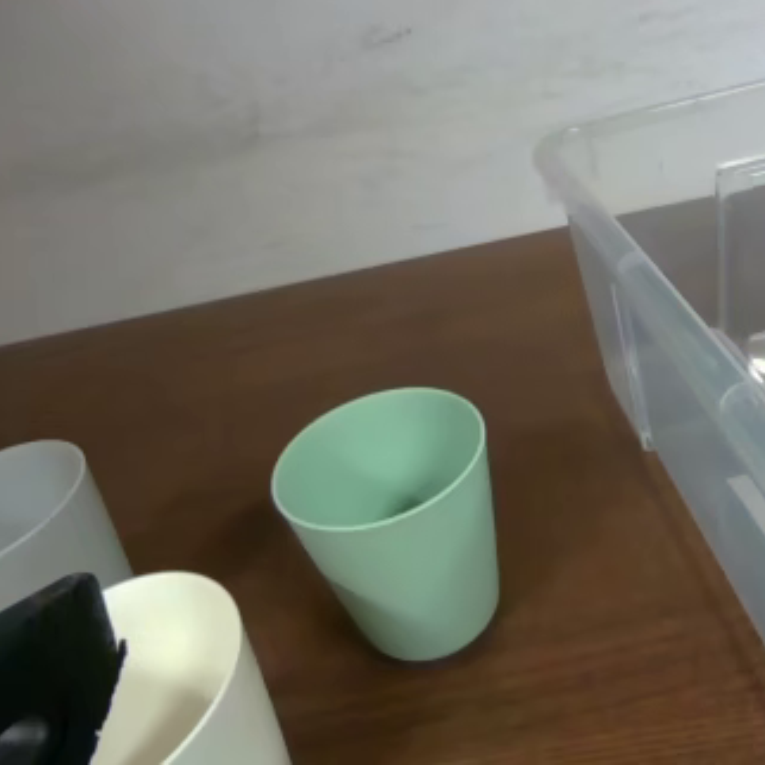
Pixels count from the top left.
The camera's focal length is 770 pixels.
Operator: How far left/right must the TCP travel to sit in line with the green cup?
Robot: Left by 1.8 in.
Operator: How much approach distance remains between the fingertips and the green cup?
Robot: 7.5 in.
